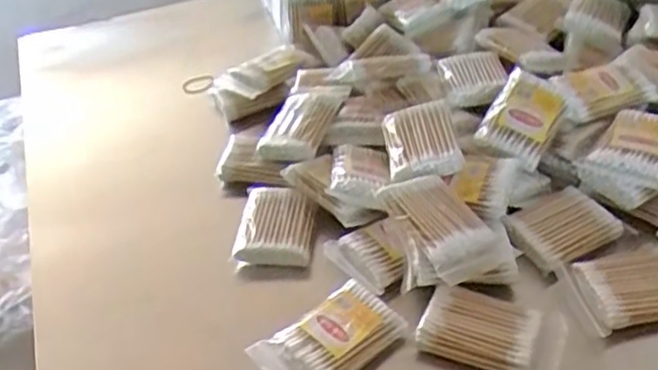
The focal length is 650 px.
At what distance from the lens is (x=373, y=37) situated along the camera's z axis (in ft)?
2.319

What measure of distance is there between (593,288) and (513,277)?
54 mm

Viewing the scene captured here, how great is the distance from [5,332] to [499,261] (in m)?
0.824

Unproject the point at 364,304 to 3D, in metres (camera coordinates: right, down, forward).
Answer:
(0.025, 0.084, 0.456)

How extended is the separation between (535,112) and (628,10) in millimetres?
231

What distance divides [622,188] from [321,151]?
0.819ft

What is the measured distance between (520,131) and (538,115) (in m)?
0.021

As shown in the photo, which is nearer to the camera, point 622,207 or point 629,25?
point 622,207

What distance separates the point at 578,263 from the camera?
18.77 inches

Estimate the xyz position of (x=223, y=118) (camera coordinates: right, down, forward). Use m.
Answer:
(-0.116, -0.074, 0.724)

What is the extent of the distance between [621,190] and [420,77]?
8.26 inches

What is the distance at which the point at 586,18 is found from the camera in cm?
65.6

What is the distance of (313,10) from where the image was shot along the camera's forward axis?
2.523 ft

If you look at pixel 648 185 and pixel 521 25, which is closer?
pixel 648 185

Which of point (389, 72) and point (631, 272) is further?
point (389, 72)

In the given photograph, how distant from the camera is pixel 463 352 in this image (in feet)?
1.405

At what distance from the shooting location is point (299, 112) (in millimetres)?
611

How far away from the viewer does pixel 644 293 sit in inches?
17.51

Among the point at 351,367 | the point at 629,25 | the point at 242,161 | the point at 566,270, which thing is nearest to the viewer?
the point at 351,367

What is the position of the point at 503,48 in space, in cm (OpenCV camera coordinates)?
(16.9, -13.2, 63.3)

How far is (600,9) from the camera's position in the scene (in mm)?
673

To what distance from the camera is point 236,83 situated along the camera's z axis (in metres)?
0.674

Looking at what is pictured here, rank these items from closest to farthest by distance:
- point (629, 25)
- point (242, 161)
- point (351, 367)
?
1. point (351, 367)
2. point (242, 161)
3. point (629, 25)
